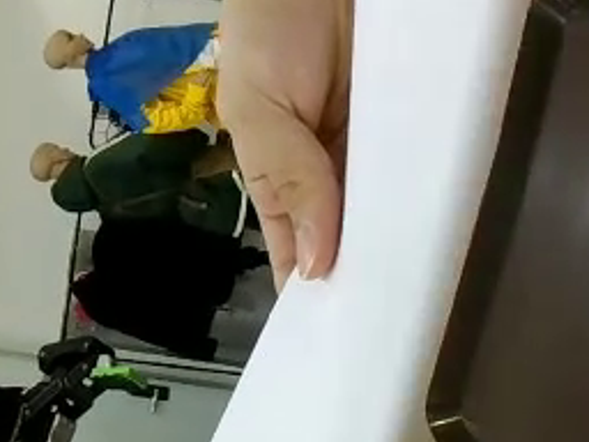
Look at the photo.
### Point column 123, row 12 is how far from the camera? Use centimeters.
398.7 cm.

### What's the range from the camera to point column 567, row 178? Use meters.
0.588 m.

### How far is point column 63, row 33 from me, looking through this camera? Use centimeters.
337.9 cm.

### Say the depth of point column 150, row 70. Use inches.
130.2 in.

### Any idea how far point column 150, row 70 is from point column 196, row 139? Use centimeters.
34.6 cm.

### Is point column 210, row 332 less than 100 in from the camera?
No.

